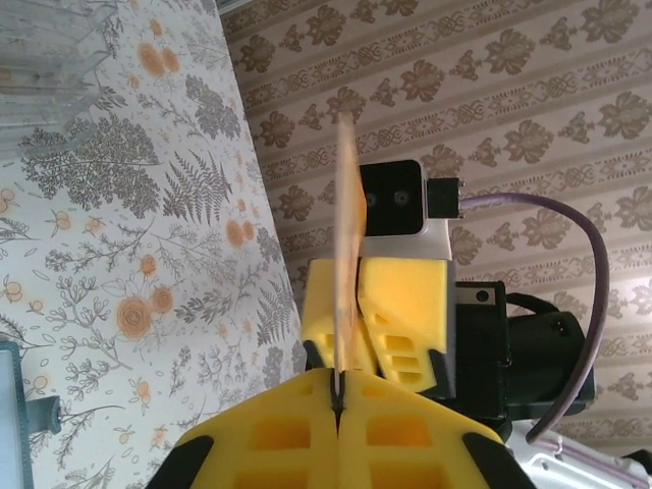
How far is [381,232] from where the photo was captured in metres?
0.22

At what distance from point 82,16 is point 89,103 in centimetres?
9.2

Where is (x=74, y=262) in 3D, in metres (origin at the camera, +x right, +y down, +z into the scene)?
(-0.210, 0.014, 0.324)

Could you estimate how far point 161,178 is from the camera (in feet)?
1.45

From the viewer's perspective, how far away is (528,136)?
61.1 centimetres

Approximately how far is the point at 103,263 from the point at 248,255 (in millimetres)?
250

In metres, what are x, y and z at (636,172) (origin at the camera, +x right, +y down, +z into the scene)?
(0.450, -0.106, 0.577)

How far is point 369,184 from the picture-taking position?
22.2 centimetres

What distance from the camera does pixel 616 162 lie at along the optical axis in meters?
0.58

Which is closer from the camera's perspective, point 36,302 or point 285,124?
point 36,302

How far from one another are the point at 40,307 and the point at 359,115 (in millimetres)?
546

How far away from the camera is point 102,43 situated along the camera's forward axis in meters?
0.40

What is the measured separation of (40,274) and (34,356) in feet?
0.20

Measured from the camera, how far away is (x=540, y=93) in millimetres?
597

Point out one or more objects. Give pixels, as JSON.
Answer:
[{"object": "orange credit card", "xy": [348, 204]}]

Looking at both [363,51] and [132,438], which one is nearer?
[132,438]

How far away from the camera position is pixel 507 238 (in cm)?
64.3

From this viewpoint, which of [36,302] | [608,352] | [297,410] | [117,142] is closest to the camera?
[297,410]
